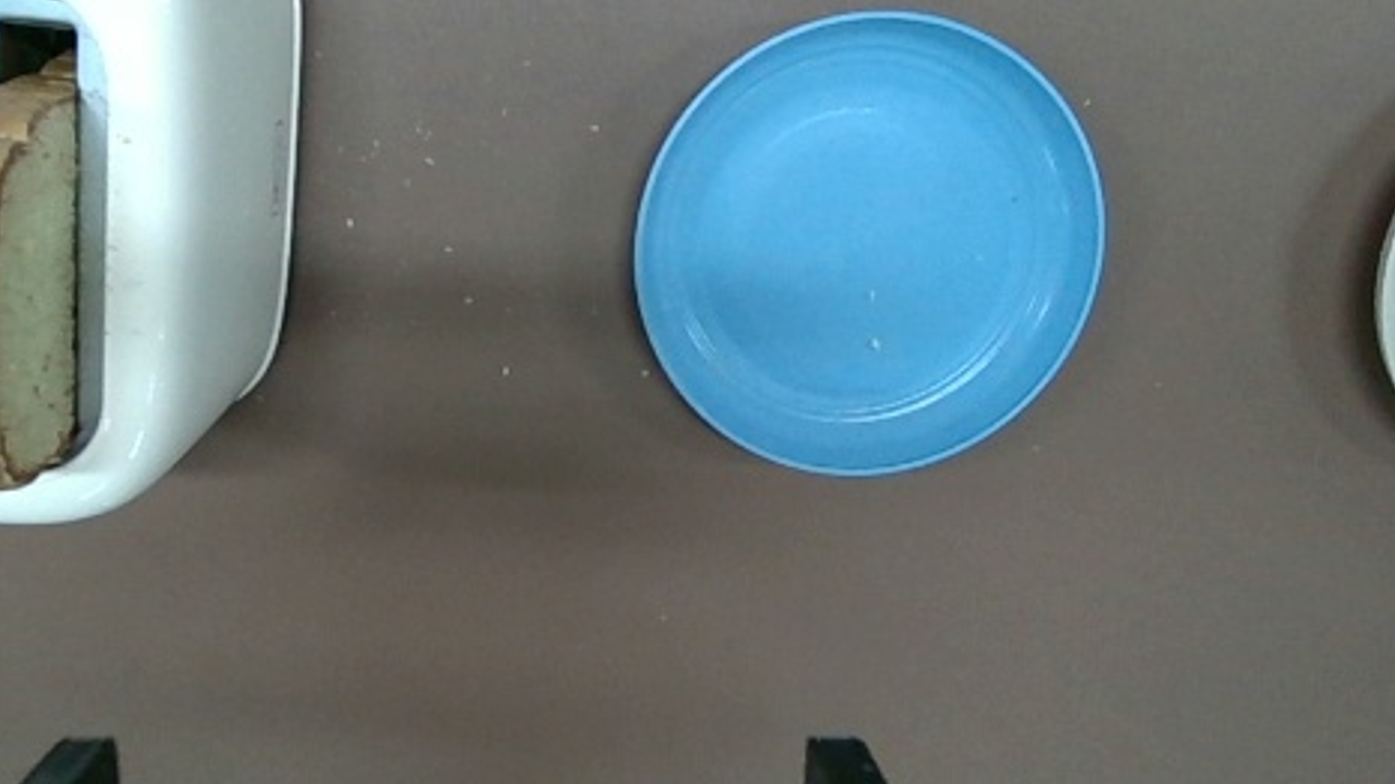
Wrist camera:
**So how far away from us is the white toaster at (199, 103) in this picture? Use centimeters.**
35.6 centimeters.

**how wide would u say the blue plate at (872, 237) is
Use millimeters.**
200 millimeters.

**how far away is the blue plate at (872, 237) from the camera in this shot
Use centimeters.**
50.5 centimeters.

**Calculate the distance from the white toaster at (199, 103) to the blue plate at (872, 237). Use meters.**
0.292 meters.

